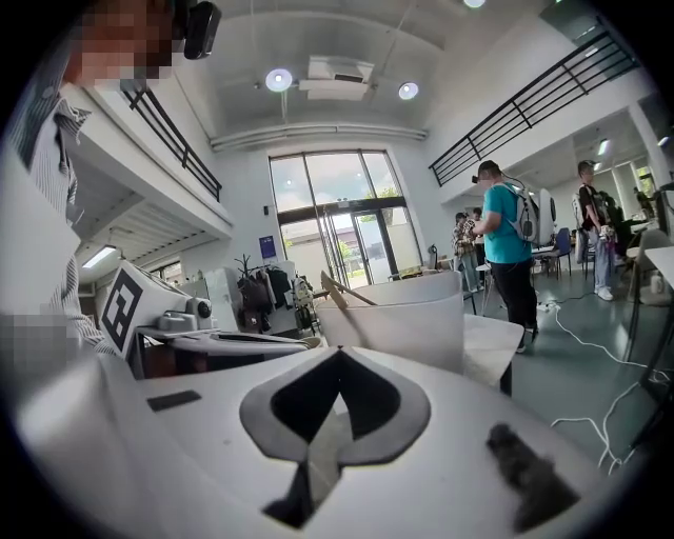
**Question:** Estimate depth: the container seen at (x=407, y=316). In centimetres, please. Round it. Spell it out.
**Answer:** Twenty-six centimetres

**Question:** Judge whether pixel (x=289, y=313) lies more than 160 centimetres away from the camera.
**Answer:** Yes

**Question:** What is the Euclidean distance between the container seen at (x=407, y=316) and pixel (x=358, y=187) in centimetres? Round it. Spell it out.
**Answer:** Four hundred sixty-one centimetres

**Question:** depth from camera for pixel (x=345, y=150)
In centimetres, please. Round it. Spell it out.
**Answer:** Four hundred twenty-two centimetres

**Question:** Give the depth of pixel (x=358, y=187) relative to the camera. In centimetres, please. Round it. Spell it out.
**Answer:** Four hundred twenty centimetres

**Question:** Estimate the true distance between pixel (x=289, y=313) and pixel (x=345, y=150). In centimetres, please. Round it. Spell it out.
**Answer:** Four hundred eighty-six centimetres

